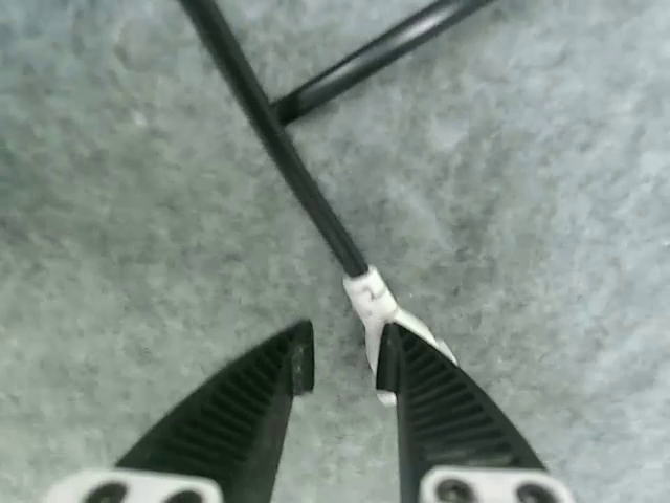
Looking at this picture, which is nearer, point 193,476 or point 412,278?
point 193,476

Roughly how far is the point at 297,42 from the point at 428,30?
1.02 inches

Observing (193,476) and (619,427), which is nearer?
(193,476)

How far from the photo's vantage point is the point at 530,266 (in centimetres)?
13.1

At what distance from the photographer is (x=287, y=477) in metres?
0.166

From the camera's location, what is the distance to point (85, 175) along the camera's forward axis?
97 millimetres

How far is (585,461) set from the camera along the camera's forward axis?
0.633 feet

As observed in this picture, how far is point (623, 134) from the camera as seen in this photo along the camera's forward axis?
114 mm

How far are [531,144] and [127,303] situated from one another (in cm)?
10.4

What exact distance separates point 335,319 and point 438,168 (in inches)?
1.94

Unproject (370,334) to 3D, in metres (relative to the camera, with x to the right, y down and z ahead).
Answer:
(0.007, 0.023, 0.131)

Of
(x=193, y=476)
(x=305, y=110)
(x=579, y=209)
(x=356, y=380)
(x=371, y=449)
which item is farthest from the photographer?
(x=371, y=449)

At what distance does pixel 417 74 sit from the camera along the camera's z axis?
98 mm

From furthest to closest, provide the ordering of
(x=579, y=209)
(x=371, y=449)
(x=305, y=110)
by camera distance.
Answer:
1. (x=371, y=449)
2. (x=579, y=209)
3. (x=305, y=110)

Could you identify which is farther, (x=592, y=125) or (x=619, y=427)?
(x=619, y=427)

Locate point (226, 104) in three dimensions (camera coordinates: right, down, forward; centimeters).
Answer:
(-2.4, -2.9, 9.4)

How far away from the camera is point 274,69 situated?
0.304ft

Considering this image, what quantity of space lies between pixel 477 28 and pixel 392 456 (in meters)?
0.139

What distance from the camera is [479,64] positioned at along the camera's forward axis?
3.89 inches

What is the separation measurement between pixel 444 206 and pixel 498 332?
0.165 ft

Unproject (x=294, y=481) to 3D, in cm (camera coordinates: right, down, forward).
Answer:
(-1.8, 8.1, 16.8)

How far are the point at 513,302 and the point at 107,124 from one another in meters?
0.113

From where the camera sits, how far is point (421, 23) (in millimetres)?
93
